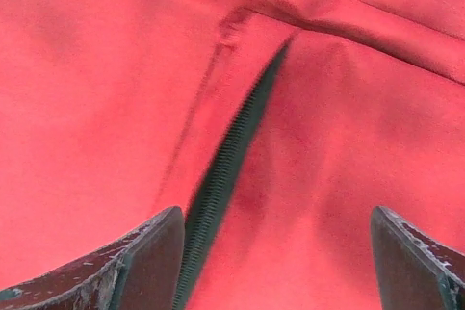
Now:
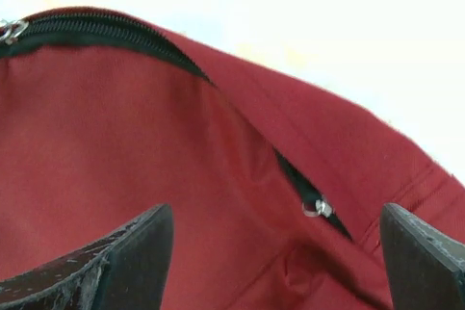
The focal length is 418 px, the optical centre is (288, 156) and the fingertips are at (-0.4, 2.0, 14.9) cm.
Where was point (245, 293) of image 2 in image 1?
[206, 79]
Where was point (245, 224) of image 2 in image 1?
[180, 13]
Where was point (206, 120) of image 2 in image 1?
out of view
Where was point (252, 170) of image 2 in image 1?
out of view
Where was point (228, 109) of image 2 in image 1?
out of view
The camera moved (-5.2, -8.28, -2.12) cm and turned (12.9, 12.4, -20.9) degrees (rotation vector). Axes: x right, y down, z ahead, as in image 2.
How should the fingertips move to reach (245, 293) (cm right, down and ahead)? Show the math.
Match in image 1: (206, 79)
Lens distortion: small
Corrected for the turn = (206, 79) rotated by (-12.9, -12.4, 20.9) degrees = (129, 129)
Shift in y = 129 - 293 = -164 px
Pixels from centre = 129 - 156 = -27 px
Depth = (focal length * move down - pixels from centre * move ahead) / shift = (418 * (-8.28) - (-27) * (-2.12)) / (-164) = (-3461.04 - 57.24) / (-164) = -3518.28 / (-164) = 21.5 cm
Right of the camera = (x - centre x) * depth / focal length = (245 - 288) * 21.5 / 418 = -2.2 cm
Down from the camera = (y - centre y) * depth / focal length = (293 - 156) * 21.5 / 418 = 7.0 cm
Offset = (right, down, depth) - fingertips = (-2.2, 7.0, 21.5) - (-0.4, 2.0, 14.9) = (-1.8, 5.0, 6.6) cm
If I closed now, would that point be between the fingertips? no
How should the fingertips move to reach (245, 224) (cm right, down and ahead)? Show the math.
Match in image 1: (180, 13)
Lens distortion: small
Corrected for the turn = (180, 13) rotated by (-12.9, -12.4, 20.9) degrees = (132, 59)
Shift in y = 59 - 224 = -165 px
Pixels from centre = 59 - 156 = -97 px
Depth = (focal length * move down - pixels from centre * move ahead) / shift = (418 * (-8.28) - (-97) * (-2.12)) / (-165) = (-3461.04 - 205.64) / (-165) = -3666.68 / (-165) = 22.2 cm
Right of the camera = (x - centre x) * depth / focal length = (245 - 288) * 22.2 / 418 = -2.3 cm
Down from the camera = (y - centre y) * depth / focal length = (224 - 156) * 22.2 / 418 = 3.6 cm
Offset = (right, down, depth) - fingertips = (-2.3, 3.6, 22.2) - (-0.4, 2.0, 14.9) = (-1.9, 1.6, 7.3) cm
If I closed now, would that point be between the fingertips? no
